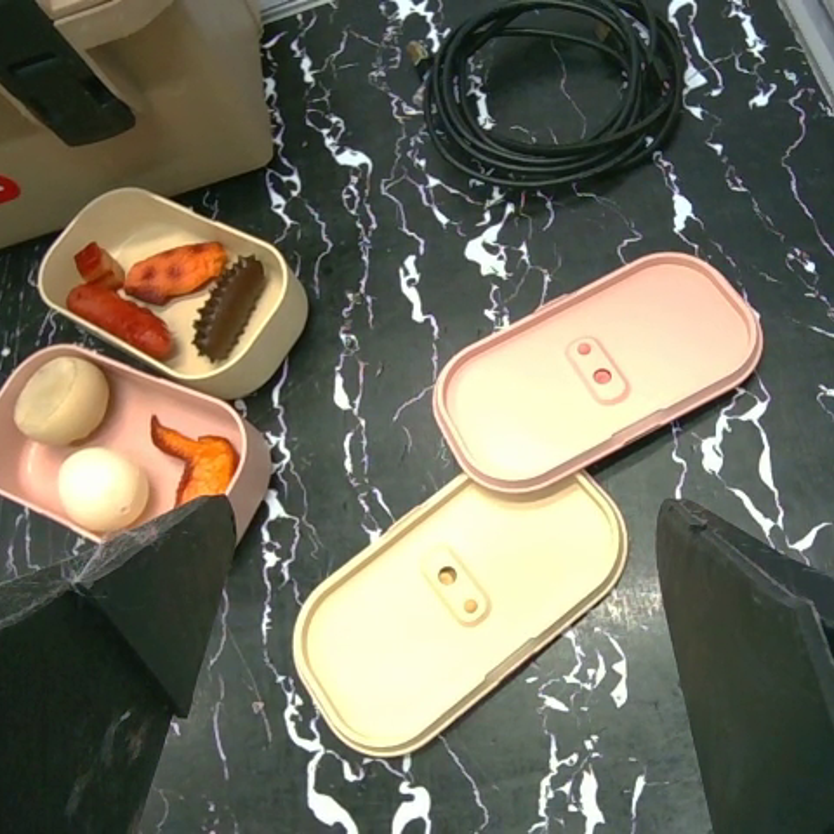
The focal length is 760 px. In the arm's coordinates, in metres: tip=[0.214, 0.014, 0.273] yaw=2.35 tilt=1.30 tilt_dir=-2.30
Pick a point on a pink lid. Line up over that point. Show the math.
Pink lid: at (642, 346)
Spot straight below the gripper: (578, 660)
Error right in the picture: about 0.048 m
Error up in the picture: about 0.170 m
Picture right, in the arm's axes = (cos(yaw), sin(yaw)) = (cos(2.35), sin(2.35)) = (-0.703, 0.711)
Picture up, in the arm's axes = (-sin(yaw), cos(yaw)) = (-0.711, -0.703)
Move = error right * picture right + error up * picture up = 0.048 * (-0.703, 0.711) + 0.170 * (-0.711, -0.703) = (-0.155, -0.085) m
New position = tip + move = (0.214, 0.014) + (-0.155, -0.085) = (0.059, -0.071) m
Length of the move = sqrt((-0.155)^2 + (-0.085)^2) = 0.177 m
Lined up before the move (within 0.02 m)? 0.177 >= 0.02, so no
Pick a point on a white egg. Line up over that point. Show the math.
White egg: at (99, 478)
Spot straight below the gripper: (578, 660)
Error right in the picture: about -0.264 m
Error up in the picture: about 0.104 m
Picture right, in the arm's axes = (cos(yaw), sin(yaw)) = (cos(2.35), sin(2.35)) = (-0.703, 0.711)
Picture up, in the arm's axes = (-sin(yaw), cos(yaw)) = (-0.711, -0.703)
Move = error right * picture right + error up * picture up = -0.264 * (-0.703, 0.711) + 0.104 * (-0.711, -0.703) = (0.112, -0.261) m
New position = tip + move = (0.214, 0.014) + (0.112, -0.261) = (0.326, -0.247) m
Length of the move = sqrt(0.112^2 + (-0.261)^2) = 0.284 m
Lined up before the move (within 0.02 m)? 0.284 >= 0.02, so no
